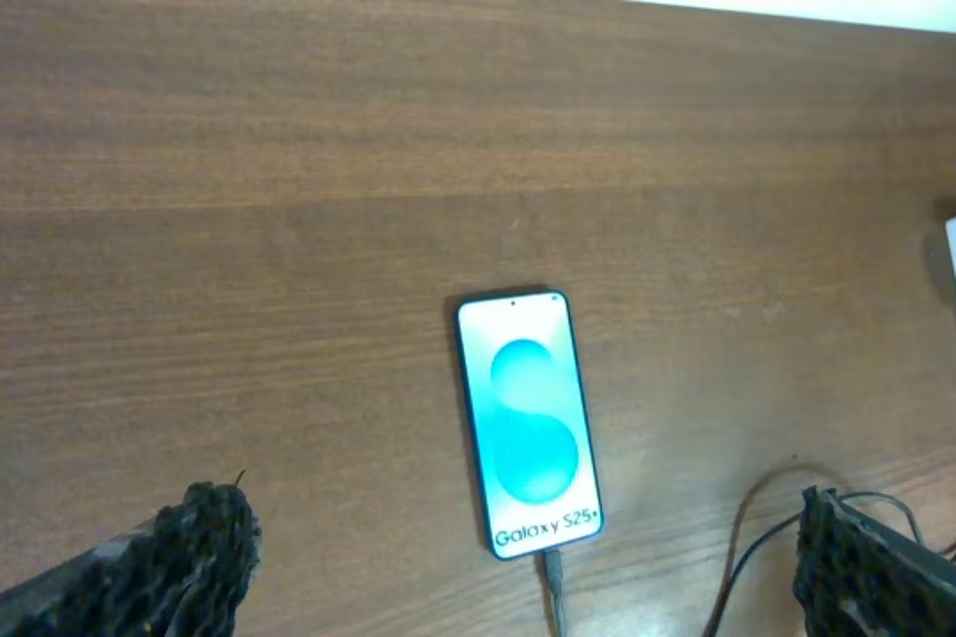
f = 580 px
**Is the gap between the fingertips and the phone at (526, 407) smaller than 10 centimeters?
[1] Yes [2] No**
[2]

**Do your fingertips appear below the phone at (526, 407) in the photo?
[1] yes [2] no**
[1]

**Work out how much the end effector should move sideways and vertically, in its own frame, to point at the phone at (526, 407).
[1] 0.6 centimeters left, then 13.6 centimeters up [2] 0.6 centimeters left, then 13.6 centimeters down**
[2]

